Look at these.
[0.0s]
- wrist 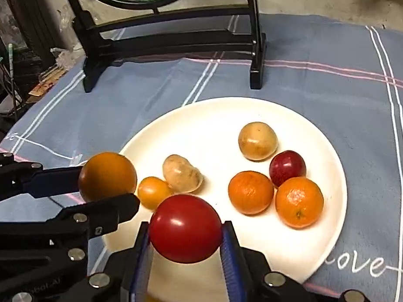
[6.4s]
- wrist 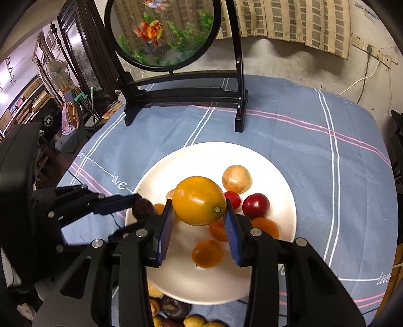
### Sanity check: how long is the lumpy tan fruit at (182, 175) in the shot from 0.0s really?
Around 0.046 m, longest side.

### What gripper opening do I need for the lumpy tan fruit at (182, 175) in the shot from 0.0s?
Around 0.032 m, I'd say.

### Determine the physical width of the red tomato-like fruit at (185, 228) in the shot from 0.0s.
I'd say 0.031 m.

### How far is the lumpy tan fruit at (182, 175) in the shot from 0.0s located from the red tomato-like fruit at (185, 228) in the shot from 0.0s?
approx 0.168 m

